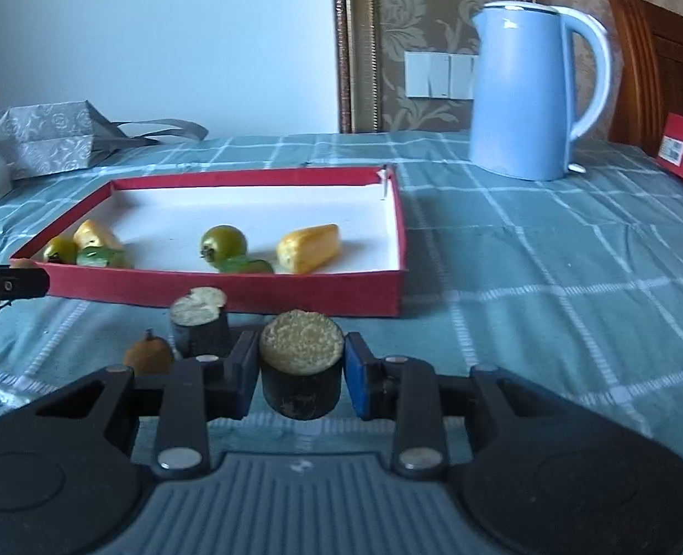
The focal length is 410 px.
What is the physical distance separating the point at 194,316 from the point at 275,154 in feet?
1.388

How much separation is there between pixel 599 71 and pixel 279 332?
20.22 inches

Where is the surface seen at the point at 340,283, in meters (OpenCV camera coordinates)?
(-0.001, 0.004, 0.244)

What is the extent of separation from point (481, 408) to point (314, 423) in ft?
0.425

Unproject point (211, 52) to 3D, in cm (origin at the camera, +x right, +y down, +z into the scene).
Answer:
(-25.4, -44.8, 70.4)

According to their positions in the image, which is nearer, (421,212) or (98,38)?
(421,212)

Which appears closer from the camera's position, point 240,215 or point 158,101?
point 240,215

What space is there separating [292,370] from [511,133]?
18.59 inches

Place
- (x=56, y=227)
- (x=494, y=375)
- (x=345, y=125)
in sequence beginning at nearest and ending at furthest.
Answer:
(x=494, y=375), (x=56, y=227), (x=345, y=125)

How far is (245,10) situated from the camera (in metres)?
0.662

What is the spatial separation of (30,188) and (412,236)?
0.589m

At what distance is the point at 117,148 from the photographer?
25.54 inches

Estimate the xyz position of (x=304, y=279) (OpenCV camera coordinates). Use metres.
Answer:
(-0.022, 0.001, 0.242)

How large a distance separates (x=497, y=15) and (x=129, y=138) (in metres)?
0.648

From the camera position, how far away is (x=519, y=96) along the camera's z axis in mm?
451

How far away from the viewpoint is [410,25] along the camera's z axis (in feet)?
2.149

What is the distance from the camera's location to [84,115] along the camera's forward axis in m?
0.524

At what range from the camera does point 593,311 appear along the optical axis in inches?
10.15

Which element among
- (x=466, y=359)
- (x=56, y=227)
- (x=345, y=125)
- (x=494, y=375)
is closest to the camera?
(x=494, y=375)

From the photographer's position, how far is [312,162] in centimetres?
54.0

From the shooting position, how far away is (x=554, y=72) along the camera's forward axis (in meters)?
0.422

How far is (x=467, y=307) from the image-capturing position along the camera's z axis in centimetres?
26.8

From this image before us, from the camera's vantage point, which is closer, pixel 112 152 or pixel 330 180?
pixel 330 180
